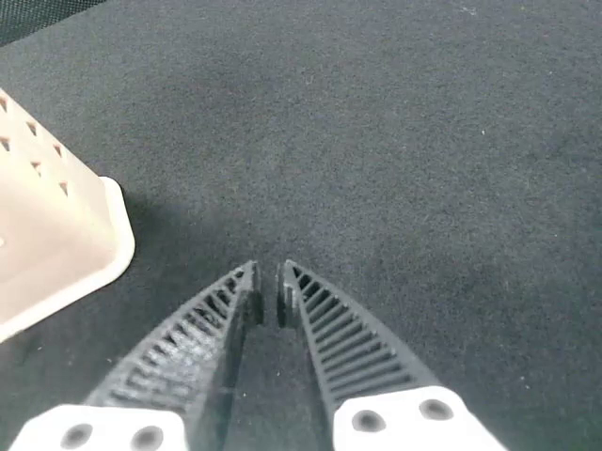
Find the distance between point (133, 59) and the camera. 11.4 in.
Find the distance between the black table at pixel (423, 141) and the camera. 7.9 in.
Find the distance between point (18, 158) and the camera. 6.3 in.
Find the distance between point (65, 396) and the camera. 7.4 in.
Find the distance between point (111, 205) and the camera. 8.9 in.
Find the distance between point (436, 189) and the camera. 7.4 in.
